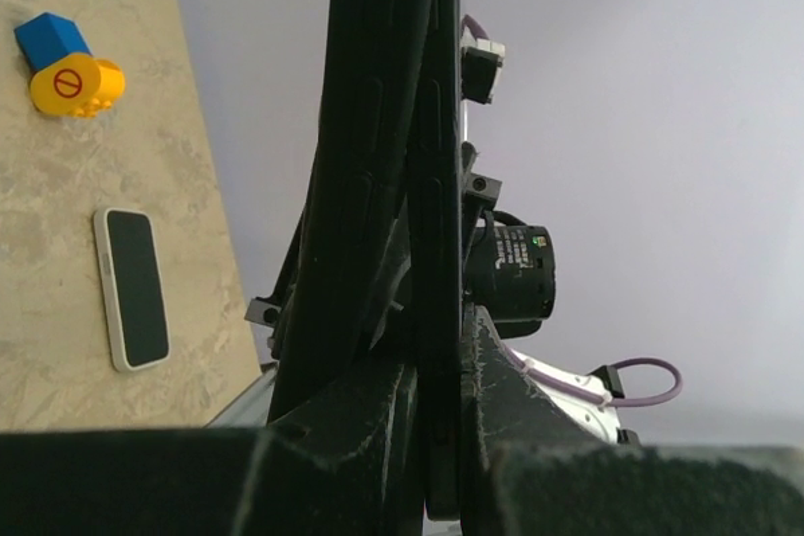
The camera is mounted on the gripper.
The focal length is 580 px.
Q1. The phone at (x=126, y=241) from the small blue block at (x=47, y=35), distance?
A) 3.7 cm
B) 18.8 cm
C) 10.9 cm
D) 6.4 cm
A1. B)

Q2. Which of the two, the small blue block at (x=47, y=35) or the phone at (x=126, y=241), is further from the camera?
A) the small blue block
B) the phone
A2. B)

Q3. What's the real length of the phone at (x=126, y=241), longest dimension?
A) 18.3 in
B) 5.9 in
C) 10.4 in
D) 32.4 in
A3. B)

